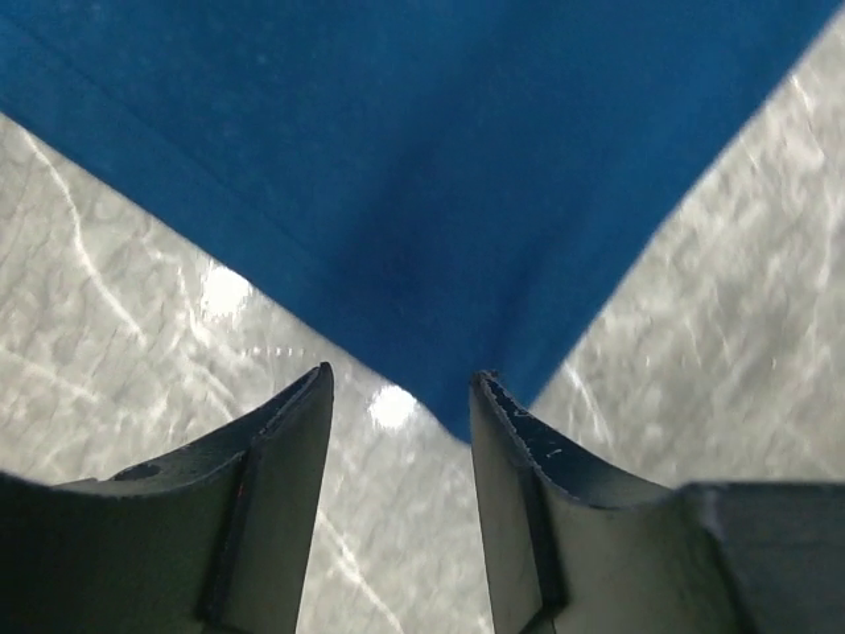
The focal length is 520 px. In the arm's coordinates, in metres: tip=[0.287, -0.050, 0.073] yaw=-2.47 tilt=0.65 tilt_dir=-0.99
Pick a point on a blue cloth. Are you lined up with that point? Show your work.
Blue cloth: pixel (441, 177)
Spot straight below the gripper: (397, 327)
Gap right in the image ≈ 0.017 m
Gap up in the image ≈ 0.059 m
Image right, in the arm's axes = (cos(yaw), sin(yaw)) = (cos(-2.47), sin(-2.47)) = (-0.783, -0.622)
Image up, in the arm's axes = (-sin(yaw), cos(yaw)) = (0.622, -0.783)
Move = gap right × image right + gap up × image up = 0.017 × (-0.783, -0.622) + 0.059 × (0.622, -0.783) = (0.023, -0.057) m
Goal = tip + move = (0.287, -0.050) + (0.023, -0.057) = (0.310, -0.107) m
Length of the move = √(0.023² + (-0.057)²) = 0.061 m
Lined up (within 0.02 m)? 0.061 ≥ 0.02, so no
